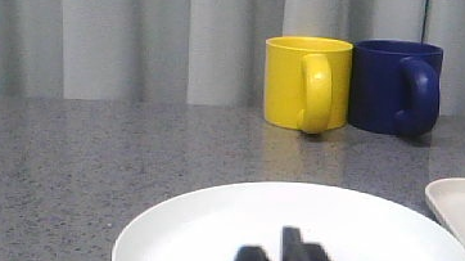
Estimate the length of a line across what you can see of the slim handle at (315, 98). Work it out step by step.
Physical span: about 7.5 cm
Endpoints: (312, 133), (319, 54)
Span in the image = sqrt((319 - 312)^2 + (133 - 54)^2) = 79 px
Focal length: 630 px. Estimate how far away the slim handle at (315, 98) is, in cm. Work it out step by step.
Depth = focal length * physical span / span in the image = 630 * 7.5 / 79 = 59.8 cm
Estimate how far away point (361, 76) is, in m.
0.620
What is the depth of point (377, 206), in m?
0.400
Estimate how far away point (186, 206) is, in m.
0.392
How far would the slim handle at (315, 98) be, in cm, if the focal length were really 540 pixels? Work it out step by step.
Depth = focal length * physical span / span in the image = 540 * 7.5 / 79 = 51.3 cm
